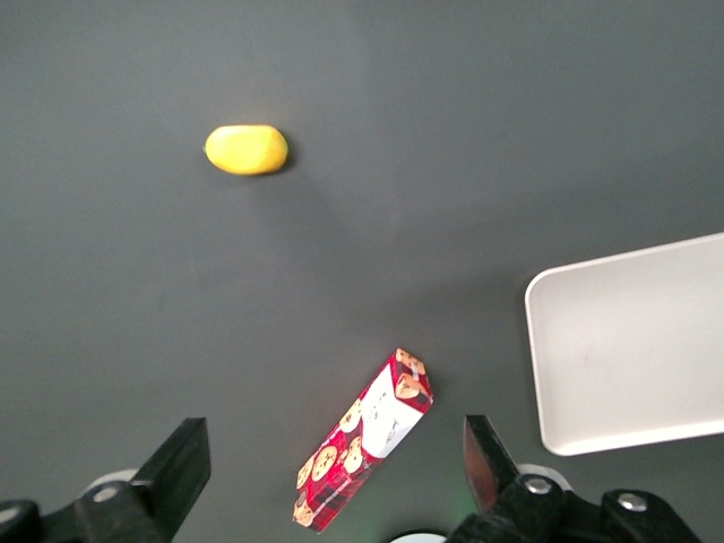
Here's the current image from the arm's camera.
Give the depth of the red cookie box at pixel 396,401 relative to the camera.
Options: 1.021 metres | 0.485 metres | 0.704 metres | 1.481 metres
0.485 metres
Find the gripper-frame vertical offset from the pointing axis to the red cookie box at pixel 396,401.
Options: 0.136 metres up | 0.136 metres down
0.136 metres down
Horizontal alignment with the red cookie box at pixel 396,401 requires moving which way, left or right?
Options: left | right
right
